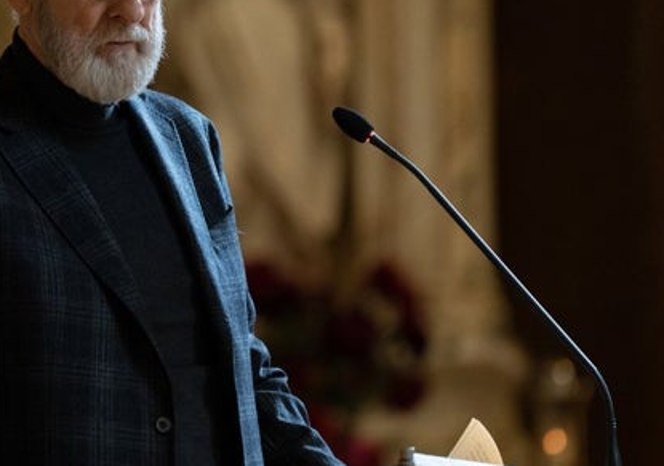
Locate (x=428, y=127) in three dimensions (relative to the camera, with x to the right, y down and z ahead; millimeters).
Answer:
(380, -418, 19182)

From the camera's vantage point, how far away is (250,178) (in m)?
19.0

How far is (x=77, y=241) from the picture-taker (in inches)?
254

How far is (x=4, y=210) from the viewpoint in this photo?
21.1 feet

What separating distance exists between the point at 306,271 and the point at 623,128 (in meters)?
1.41

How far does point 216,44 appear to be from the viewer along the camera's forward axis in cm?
1883

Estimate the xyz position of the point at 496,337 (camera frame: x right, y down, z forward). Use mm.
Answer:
(644, 406, 18926)

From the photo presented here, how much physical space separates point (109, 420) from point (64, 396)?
2.9 inches

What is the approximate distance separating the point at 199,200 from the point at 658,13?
11478 mm

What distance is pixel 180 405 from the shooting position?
6.41m

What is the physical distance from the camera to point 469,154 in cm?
1909

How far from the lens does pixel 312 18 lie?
19373 mm

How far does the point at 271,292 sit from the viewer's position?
691 inches

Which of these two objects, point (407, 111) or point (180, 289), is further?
point (407, 111)

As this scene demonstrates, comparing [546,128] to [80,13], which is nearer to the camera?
[80,13]

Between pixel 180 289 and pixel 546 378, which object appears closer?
pixel 180 289

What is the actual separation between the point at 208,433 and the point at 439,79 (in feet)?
42.5

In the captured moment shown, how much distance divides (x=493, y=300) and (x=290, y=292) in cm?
163

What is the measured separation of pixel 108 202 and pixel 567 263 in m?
12.5

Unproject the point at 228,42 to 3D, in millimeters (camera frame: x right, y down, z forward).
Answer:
(-405, -742, 18851)

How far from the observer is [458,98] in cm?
1921
